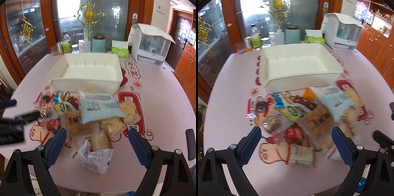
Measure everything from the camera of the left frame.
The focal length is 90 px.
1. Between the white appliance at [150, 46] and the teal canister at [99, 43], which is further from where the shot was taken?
The farther one is the teal canister.
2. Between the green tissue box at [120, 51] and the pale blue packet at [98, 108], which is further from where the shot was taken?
The farther one is the green tissue box.
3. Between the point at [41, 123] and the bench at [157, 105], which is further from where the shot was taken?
The farther one is the bench at [157, 105].
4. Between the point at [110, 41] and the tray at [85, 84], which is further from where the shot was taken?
The farther one is the point at [110, 41].
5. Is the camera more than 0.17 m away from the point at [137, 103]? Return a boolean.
true
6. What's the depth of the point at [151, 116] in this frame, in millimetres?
The depth is 327 mm.
